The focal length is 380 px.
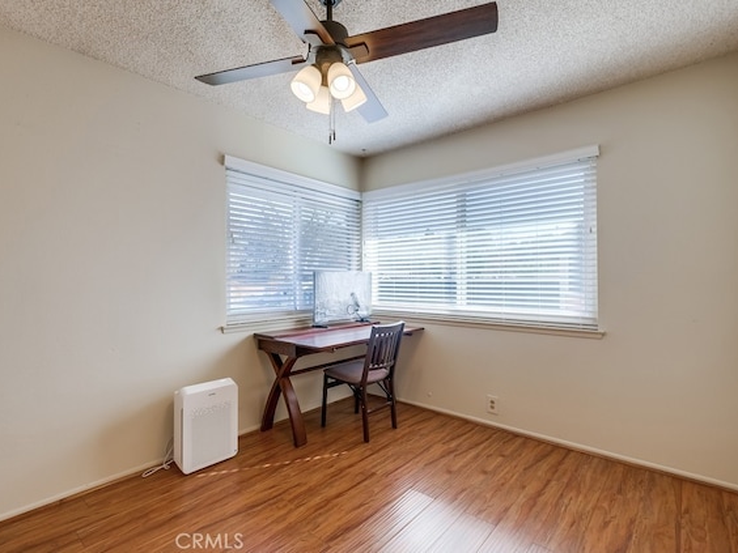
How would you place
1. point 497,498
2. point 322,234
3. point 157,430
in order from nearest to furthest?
1. point 497,498
2. point 157,430
3. point 322,234

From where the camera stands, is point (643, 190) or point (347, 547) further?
point (643, 190)

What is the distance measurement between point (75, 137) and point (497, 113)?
2.82 metres

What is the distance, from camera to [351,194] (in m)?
3.88

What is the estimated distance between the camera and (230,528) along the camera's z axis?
6.03 ft

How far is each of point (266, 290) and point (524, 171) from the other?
229 centimetres

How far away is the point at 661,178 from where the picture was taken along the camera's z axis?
2.34 meters

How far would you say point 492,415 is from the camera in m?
3.05

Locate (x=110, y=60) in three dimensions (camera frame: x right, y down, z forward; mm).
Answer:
(-1533, -1283, 2235)

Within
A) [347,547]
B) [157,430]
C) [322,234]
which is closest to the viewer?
[347,547]

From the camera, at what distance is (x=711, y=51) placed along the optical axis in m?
2.11

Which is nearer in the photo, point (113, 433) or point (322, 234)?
point (113, 433)

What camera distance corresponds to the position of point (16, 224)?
6.43 feet

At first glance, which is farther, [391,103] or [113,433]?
[391,103]

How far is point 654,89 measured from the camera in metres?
2.37

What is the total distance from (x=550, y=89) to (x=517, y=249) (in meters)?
1.13

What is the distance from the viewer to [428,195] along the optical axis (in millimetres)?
3521

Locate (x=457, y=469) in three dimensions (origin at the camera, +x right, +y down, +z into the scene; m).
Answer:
(0.57, 1.24, 2.40)

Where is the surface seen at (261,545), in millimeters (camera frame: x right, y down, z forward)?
(-493, 1234, 1720)

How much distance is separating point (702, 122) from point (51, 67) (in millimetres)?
3739

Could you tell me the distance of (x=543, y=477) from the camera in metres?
2.29

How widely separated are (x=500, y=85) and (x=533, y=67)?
0.25m

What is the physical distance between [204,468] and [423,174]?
9.57ft
